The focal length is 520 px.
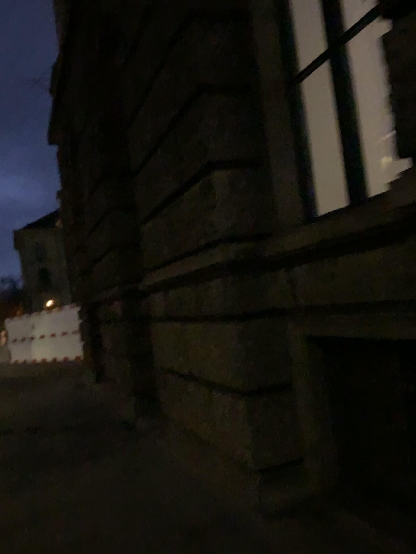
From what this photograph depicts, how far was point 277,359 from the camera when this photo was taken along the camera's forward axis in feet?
11.4

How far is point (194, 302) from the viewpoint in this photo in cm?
402

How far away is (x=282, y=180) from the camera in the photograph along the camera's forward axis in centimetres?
358

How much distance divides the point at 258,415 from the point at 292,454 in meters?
0.35

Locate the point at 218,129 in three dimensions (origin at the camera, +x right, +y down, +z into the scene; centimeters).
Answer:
(7, -98, 347)

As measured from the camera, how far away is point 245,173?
11.6ft

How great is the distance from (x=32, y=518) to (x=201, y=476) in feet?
4.36

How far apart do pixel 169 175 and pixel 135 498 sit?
8.51 ft

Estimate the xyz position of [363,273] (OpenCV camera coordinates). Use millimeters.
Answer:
(770, -18, 2611)

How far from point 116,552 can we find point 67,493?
4.46 feet

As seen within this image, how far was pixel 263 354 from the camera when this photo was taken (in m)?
3.43

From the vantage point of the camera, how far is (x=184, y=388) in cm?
456

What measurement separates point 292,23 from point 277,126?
80cm

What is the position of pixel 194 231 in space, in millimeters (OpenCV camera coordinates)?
(-103, -342, 3970)

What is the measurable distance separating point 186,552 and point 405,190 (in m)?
2.37

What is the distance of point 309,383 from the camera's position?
3.41 m

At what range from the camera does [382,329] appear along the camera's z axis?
2672mm

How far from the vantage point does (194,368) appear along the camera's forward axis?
4.24m
